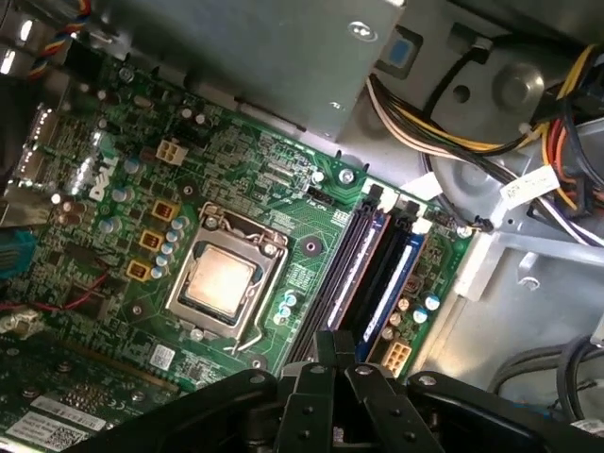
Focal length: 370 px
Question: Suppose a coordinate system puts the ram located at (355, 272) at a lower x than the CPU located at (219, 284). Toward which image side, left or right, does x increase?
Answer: Left

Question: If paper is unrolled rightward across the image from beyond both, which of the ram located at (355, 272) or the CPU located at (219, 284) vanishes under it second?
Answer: The ram

